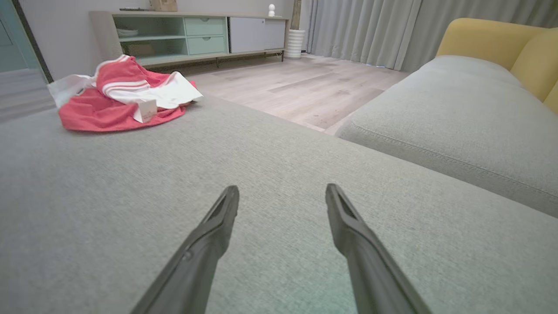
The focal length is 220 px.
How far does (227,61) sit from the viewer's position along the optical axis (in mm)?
2683

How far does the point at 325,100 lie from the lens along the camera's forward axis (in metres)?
1.68

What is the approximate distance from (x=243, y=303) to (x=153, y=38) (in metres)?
2.18

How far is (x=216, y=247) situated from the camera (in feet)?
0.26

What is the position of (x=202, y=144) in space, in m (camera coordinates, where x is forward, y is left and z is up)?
(0.273, 0.098, 0.039)

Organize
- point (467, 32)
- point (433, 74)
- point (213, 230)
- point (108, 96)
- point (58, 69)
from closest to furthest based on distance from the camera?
point (213, 230) → point (108, 96) → point (433, 74) → point (58, 69) → point (467, 32)

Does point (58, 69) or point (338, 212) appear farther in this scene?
point (58, 69)

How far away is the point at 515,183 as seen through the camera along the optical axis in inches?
13.59

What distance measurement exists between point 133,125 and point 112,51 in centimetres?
186.4

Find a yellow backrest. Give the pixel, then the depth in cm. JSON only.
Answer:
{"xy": [484, 37], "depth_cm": 179.7}

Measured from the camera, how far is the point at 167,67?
213.8 cm

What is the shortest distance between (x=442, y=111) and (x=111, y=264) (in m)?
0.65

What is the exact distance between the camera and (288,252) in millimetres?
154

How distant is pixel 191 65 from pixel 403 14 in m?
2.76

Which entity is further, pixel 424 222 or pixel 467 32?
pixel 467 32

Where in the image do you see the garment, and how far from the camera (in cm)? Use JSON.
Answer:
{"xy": [122, 97], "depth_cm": 34.2}

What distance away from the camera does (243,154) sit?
25.8 centimetres

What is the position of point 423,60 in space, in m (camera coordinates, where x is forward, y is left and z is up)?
(2.803, -1.935, 1.523)

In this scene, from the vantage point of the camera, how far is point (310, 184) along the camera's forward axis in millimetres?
218
